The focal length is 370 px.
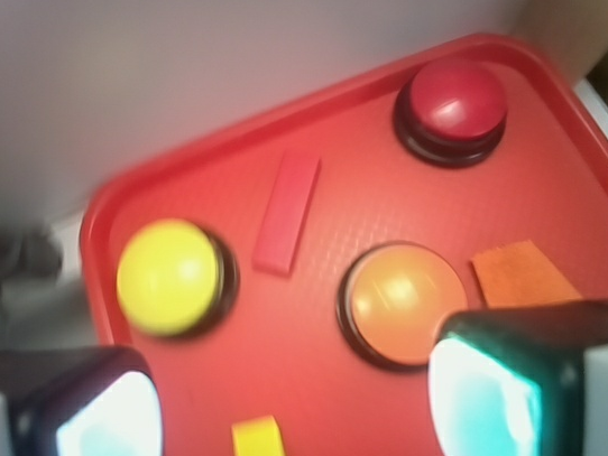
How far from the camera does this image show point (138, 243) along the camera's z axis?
0.828 feet

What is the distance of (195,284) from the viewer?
24.1 centimetres

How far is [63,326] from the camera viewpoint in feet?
0.887

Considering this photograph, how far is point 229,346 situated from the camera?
0.258m

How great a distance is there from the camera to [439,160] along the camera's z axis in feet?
0.924

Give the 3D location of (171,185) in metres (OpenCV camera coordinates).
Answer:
(-0.108, -0.035, 0.299)

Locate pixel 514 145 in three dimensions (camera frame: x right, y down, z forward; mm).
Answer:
(170, -67, 294)

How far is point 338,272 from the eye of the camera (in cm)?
26.9

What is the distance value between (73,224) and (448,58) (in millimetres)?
331

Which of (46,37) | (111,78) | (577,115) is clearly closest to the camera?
(46,37)

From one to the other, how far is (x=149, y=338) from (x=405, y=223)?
8.12 inches

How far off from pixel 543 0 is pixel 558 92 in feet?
0.238

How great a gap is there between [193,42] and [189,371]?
0.218m

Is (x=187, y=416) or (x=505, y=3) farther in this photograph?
(x=505, y=3)

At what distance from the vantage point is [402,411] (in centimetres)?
23.9

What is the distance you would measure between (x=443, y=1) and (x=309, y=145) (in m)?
0.147

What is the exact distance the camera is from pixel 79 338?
26.7 centimetres

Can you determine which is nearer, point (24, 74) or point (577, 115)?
point (24, 74)

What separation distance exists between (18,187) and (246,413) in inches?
9.21

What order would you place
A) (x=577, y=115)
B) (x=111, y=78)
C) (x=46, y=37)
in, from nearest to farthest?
1. (x=46, y=37)
2. (x=111, y=78)
3. (x=577, y=115)

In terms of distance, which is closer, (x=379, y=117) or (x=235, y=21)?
(x=235, y=21)

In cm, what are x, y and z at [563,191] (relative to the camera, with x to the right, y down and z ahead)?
(20.3, -2.9, 28.0)

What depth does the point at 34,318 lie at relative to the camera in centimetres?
27.3
